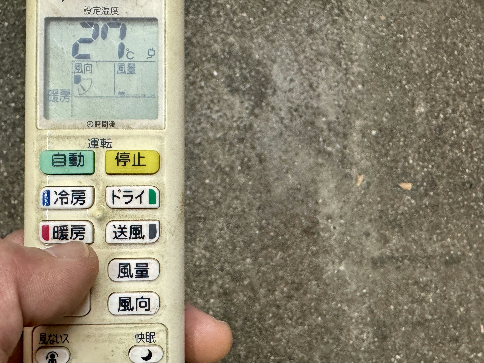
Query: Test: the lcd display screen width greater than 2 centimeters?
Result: Yes.
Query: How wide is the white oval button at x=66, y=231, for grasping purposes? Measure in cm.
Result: The white oval button at x=66, y=231: about 2.0 centimeters.
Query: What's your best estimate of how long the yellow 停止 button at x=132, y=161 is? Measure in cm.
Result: It's about 2.0 centimeters long.
